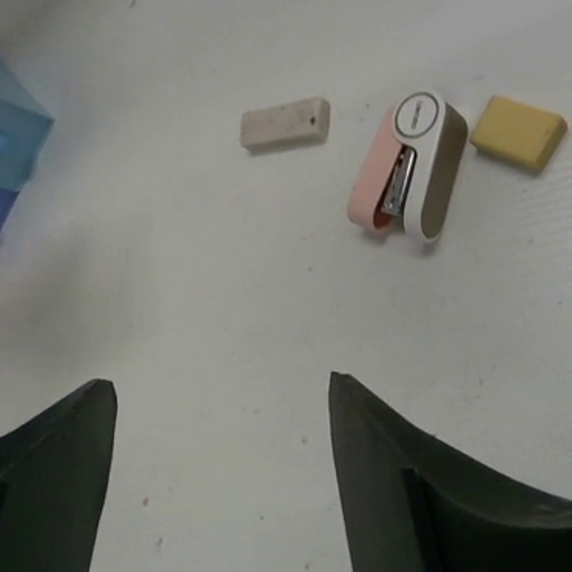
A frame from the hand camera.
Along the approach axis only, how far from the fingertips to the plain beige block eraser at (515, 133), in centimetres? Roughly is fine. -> Approx. 14 centimetres.
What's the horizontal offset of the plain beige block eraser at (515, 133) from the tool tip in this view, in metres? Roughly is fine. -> Roughly 0.12 metres right for the plain beige block eraser at (515, 133).
